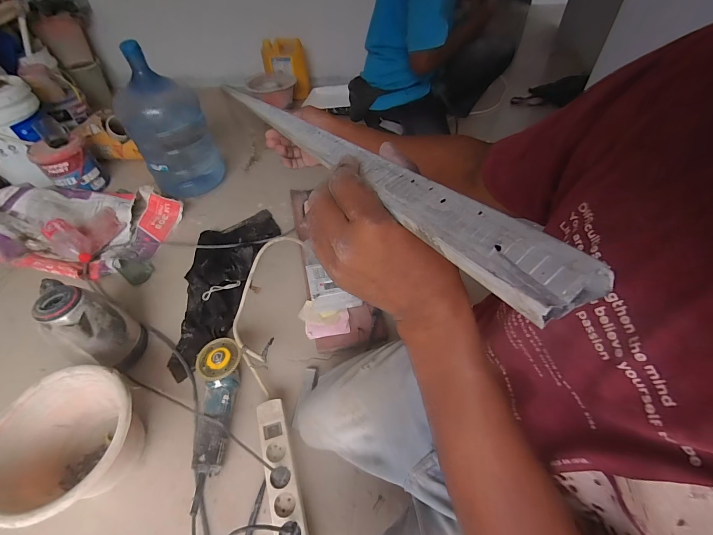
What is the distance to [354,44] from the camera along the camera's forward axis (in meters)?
1.690

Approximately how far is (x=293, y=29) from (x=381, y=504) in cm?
192.7

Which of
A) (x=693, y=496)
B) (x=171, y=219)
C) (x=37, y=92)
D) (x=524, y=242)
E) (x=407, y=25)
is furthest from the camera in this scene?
(x=37, y=92)

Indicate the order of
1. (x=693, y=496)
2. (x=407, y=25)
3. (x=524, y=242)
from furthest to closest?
(x=407, y=25) > (x=693, y=496) > (x=524, y=242)

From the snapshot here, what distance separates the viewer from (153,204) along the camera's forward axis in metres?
1.139

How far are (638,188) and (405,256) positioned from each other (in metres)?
0.146

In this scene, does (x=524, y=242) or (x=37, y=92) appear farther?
(x=37, y=92)

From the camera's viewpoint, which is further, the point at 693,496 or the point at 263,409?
the point at 263,409

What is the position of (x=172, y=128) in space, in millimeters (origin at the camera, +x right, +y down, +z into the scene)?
(-610, -461, 1083)

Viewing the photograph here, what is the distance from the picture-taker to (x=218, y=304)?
0.922 metres

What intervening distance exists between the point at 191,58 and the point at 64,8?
0.568 metres

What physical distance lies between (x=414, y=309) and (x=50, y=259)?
126.4 centimetres

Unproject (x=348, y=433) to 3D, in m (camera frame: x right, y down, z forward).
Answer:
(-0.013, 0.280, 0.553)

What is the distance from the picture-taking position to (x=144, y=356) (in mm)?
863

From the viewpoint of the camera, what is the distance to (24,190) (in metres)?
1.128

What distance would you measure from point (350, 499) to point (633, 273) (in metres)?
0.642

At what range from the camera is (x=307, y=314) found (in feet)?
2.752

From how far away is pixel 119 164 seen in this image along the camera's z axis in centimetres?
136.0

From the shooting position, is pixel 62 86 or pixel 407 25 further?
pixel 62 86

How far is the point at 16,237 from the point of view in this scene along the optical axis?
1.018 meters

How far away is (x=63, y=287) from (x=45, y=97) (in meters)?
1.253

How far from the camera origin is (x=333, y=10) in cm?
146.4

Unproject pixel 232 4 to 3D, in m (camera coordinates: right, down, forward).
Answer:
(-0.597, -1.263, 1.569)
